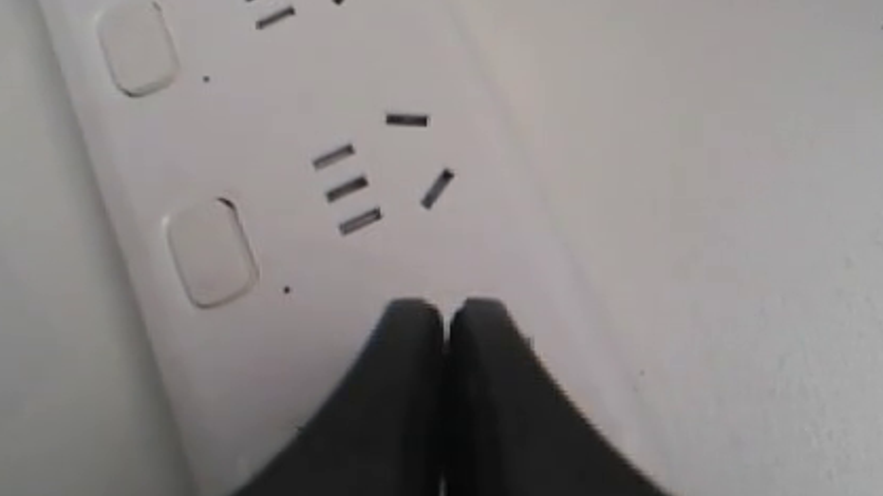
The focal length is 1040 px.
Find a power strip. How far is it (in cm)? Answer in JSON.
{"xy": [303, 150], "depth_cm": 18.3}
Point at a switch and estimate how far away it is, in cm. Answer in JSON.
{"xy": [210, 250], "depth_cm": 18.0}
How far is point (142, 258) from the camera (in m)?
0.183
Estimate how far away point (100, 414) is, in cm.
20.3
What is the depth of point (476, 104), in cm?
18.2
